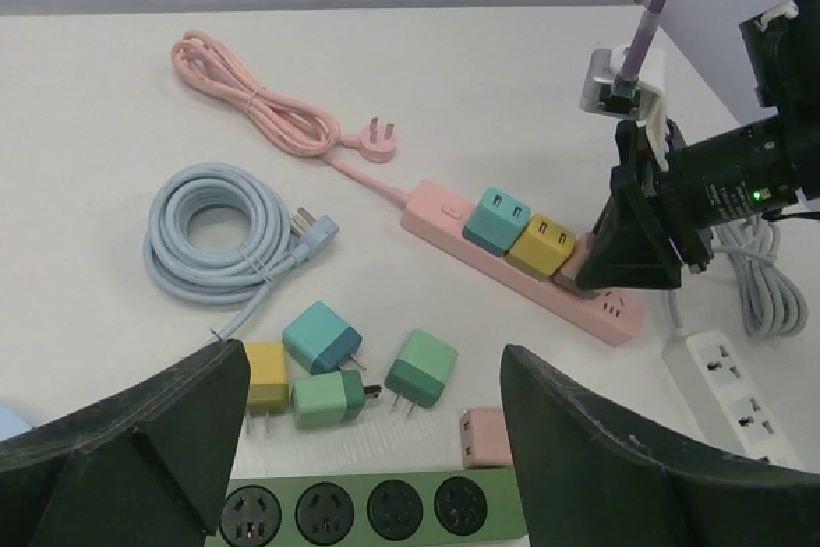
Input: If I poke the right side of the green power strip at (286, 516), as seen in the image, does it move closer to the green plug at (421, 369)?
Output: no
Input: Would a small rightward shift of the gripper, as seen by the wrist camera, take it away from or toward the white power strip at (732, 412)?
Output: toward
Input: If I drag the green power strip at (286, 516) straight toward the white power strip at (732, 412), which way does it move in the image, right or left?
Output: right
